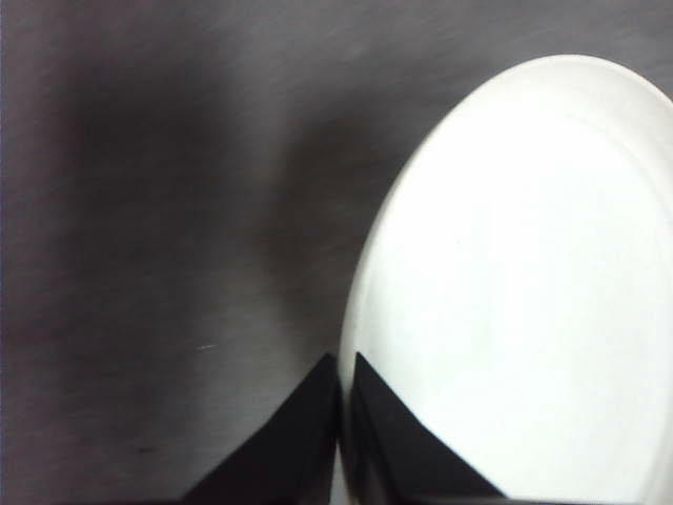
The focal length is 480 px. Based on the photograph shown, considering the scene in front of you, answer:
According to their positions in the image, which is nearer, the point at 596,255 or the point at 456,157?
the point at 456,157

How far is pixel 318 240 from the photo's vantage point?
0.807 ft

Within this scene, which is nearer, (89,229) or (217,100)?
(89,229)

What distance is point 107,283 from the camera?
0.689 ft

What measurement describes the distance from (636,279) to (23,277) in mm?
251

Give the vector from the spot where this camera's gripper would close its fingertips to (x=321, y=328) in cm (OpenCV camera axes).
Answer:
(-1.3, 0.8, 11.5)

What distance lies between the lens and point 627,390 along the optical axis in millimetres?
186

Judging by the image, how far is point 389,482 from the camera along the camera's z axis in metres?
0.072

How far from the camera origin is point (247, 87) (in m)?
0.249

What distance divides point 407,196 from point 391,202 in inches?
0.43

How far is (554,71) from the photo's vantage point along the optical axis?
14.1 cm

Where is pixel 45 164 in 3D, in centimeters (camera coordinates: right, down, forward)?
(-13.1, -3.9, 21.1)

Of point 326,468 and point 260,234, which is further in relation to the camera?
point 260,234

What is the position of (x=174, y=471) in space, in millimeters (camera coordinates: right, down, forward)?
(-73, 94, 205)

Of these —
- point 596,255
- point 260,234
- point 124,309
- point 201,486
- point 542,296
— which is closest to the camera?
point 201,486

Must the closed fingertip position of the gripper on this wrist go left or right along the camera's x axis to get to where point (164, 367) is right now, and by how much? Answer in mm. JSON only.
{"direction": "left", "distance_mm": 80}

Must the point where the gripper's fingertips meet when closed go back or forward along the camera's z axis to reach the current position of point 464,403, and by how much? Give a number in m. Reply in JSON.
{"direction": "forward", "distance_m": 0.019}

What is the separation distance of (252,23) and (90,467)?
0.740 ft

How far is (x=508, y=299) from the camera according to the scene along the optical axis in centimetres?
15.0

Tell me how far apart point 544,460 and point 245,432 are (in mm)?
126

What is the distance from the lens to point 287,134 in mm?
252

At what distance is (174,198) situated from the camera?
0.226m

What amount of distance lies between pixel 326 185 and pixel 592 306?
139 millimetres

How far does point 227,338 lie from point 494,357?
0.126 meters

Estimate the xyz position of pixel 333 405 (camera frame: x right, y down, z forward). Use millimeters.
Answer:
(-2, 33, 103)

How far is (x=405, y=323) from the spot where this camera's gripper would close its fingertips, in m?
0.020

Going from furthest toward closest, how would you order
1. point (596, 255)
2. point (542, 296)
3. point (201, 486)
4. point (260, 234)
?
point (260, 234) > point (596, 255) > point (542, 296) > point (201, 486)
